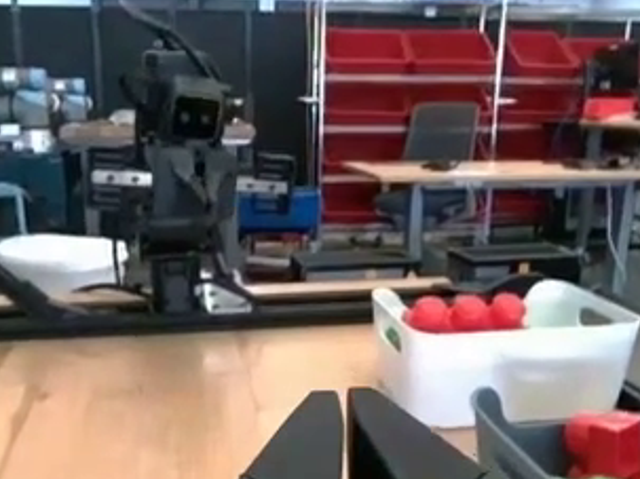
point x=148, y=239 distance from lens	72.6 centimeters
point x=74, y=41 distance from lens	356.2 centimeters
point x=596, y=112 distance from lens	400.4 centimeters
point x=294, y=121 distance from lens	383.5 centimeters
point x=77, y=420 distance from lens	52.9 centimeters
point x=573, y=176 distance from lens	329.3 centimeters
